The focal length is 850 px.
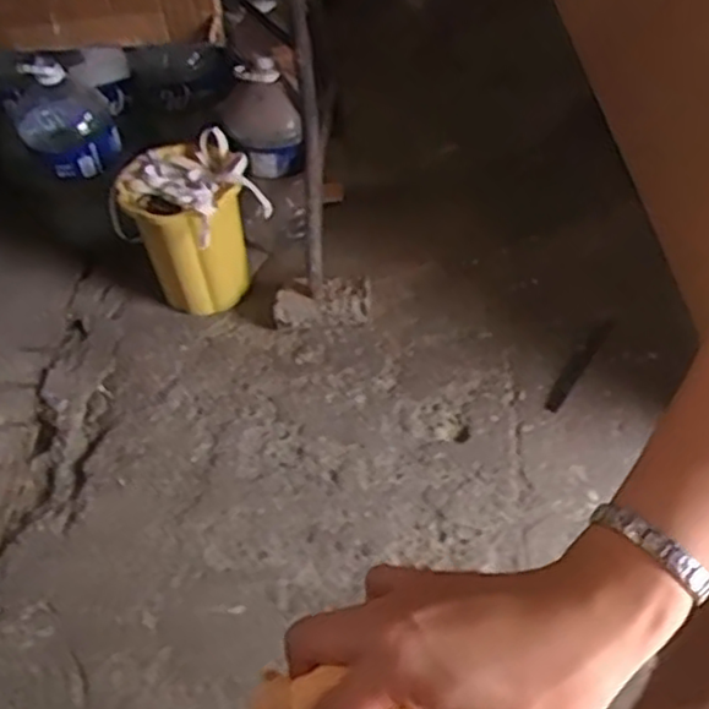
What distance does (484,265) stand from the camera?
169.7 centimetres

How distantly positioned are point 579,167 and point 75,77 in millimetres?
1128

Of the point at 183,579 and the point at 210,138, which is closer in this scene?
the point at 183,579

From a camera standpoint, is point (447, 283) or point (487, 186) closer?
point (447, 283)

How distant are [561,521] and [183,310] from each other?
82.1 centimetres

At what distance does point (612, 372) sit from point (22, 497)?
101.7cm

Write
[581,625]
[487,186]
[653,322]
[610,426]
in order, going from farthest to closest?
1. [487,186]
2. [653,322]
3. [610,426]
4. [581,625]

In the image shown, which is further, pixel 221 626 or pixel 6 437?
pixel 6 437

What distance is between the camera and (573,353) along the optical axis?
1514 millimetres

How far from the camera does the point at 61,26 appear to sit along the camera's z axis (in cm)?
117.5

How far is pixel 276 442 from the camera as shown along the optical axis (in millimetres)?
1427

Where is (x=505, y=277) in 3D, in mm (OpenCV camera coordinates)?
(296, -150, 1654)

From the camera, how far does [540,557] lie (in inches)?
48.31

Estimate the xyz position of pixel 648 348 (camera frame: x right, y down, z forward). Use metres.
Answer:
(0.512, -0.010, 1.463)

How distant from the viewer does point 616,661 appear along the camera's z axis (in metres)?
0.297

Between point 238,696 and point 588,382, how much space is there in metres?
0.762

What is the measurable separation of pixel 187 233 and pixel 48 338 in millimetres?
384

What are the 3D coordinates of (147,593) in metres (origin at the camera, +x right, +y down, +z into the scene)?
(-0.304, 0.352, 1.241)

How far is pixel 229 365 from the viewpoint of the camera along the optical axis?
61.54 inches

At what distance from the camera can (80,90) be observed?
5.703 ft

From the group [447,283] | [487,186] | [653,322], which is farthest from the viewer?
[487,186]

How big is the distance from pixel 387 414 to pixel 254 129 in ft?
1.928

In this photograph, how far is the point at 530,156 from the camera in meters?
2.026
